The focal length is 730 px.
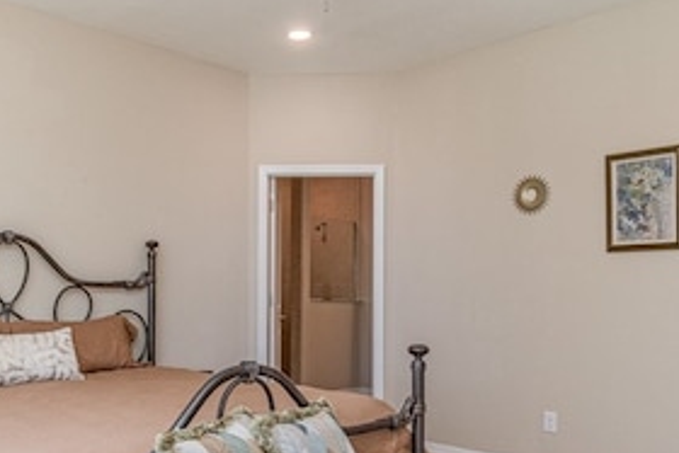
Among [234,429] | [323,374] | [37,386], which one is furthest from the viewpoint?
[323,374]

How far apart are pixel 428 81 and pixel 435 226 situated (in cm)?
100

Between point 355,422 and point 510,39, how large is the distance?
300cm

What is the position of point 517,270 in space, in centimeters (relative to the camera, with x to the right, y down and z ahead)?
(109, 29, 463)

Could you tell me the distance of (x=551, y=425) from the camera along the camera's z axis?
437 centimetres

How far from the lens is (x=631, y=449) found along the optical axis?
159 inches

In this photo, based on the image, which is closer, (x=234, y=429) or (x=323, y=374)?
(x=234, y=429)

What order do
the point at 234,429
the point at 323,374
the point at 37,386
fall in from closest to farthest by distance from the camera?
the point at 234,429 → the point at 37,386 → the point at 323,374

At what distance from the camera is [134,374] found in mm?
3708

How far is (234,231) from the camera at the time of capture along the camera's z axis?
5.20 meters

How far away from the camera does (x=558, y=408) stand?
14.3 ft

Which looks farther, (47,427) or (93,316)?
(93,316)

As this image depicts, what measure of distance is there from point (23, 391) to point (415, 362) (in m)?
1.71

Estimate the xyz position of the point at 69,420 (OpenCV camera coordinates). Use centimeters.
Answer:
(-93, 67, 237)

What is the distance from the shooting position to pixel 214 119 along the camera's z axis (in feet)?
16.9

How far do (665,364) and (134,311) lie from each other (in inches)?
122

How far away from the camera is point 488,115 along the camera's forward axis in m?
4.86

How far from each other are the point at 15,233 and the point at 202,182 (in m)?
1.42

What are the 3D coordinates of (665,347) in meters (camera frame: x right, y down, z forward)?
(1.73, 0.67, 4.00)

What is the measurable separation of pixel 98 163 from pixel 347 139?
182 cm

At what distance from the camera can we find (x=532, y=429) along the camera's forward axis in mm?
4451

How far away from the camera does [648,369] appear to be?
13.3ft
